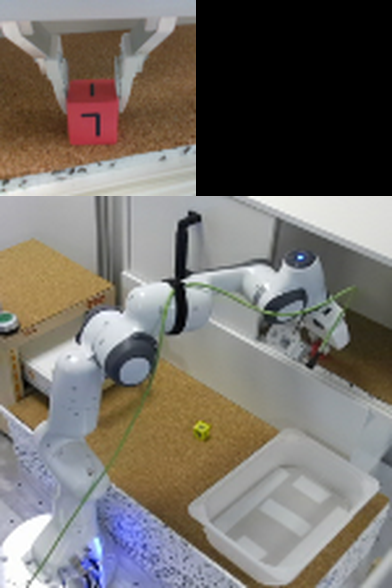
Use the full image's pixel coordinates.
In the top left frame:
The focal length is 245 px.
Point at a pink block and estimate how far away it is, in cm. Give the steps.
Location: (94, 111)
Edges: (69, 112), (117, 112)
Apparent size = 117 - 69 = 48 px
Physical size ≈ 3.4 cm
Depth = focal length × physical size / apparent size = 245 × 3.4 / 48 = 17.4 cm
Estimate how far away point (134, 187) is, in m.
0.16
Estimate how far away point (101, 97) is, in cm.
16.8
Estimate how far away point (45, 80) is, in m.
0.26
